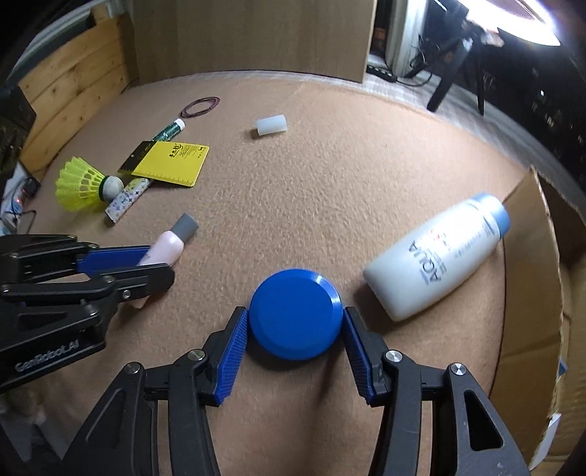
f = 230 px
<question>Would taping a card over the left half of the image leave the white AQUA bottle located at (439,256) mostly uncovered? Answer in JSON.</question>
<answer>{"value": "yes"}</answer>
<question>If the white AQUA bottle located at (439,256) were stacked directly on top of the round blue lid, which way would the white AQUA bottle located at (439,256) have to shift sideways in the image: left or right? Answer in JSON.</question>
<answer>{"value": "left"}</answer>
